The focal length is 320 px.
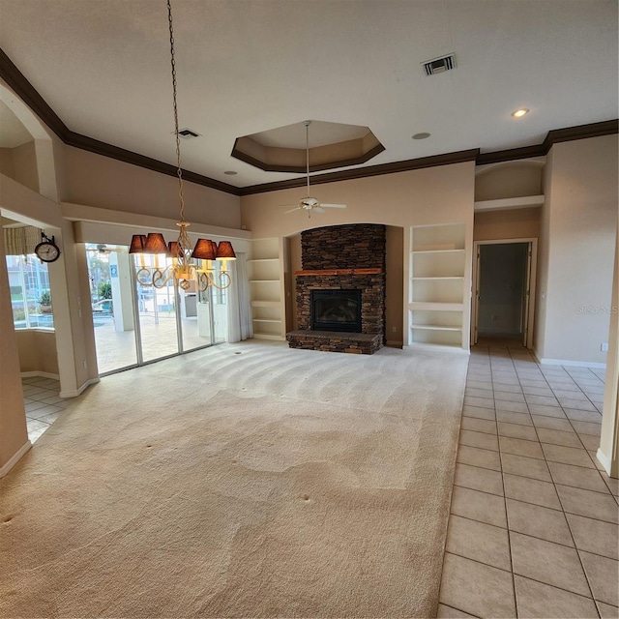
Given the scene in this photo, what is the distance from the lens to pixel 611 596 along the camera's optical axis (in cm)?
157

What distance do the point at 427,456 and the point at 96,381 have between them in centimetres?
468

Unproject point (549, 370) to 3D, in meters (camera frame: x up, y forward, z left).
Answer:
(-0.94, 4.94, -3.69)

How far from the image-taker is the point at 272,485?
241 centimetres

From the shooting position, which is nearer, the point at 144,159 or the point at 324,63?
the point at 324,63

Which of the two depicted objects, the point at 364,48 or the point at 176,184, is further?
the point at 176,184

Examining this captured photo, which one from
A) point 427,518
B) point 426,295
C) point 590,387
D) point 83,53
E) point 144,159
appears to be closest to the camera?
point 427,518

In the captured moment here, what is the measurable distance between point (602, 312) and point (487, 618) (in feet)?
17.1

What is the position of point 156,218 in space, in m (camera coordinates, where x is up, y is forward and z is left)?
(1.55, 5.46, 2.61)

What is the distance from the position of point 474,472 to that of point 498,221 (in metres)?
5.42

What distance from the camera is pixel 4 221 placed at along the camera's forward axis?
475 centimetres

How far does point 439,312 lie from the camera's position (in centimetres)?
650

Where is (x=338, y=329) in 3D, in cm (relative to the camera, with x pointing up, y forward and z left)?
(-43, 692, -64)

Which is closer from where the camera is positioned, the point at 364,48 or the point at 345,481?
the point at 345,481

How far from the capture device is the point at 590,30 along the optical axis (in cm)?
278

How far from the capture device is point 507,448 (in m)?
2.87

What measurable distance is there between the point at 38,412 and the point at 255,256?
5239mm

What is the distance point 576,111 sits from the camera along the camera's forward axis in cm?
424

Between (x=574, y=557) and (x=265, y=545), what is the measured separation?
1732 mm

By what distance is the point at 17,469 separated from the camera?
270cm

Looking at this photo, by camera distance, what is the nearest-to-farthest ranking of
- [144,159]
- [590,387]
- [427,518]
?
1. [427,518]
2. [590,387]
3. [144,159]

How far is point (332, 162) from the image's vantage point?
6.10 meters

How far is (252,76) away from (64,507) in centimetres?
408
